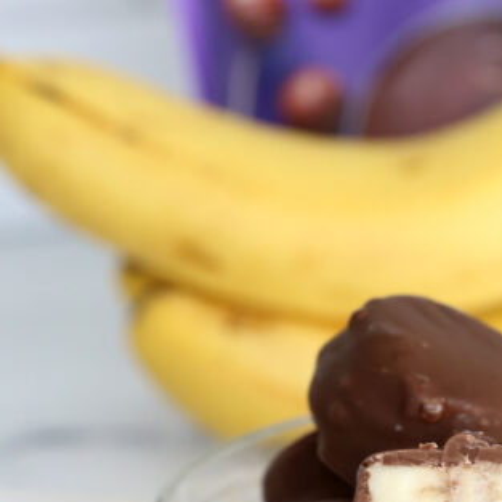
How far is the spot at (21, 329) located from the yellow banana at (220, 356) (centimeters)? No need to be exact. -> 19 cm or so.
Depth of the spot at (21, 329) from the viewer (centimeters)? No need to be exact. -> 63 cm, roughly.
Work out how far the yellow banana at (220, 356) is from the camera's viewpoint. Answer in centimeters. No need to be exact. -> Maybe 46 cm.
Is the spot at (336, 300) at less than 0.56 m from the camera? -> Yes.
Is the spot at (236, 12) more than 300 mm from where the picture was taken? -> Yes.
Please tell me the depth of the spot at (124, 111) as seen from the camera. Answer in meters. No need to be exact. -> The camera is 0.46 m from the spot at (124, 111).
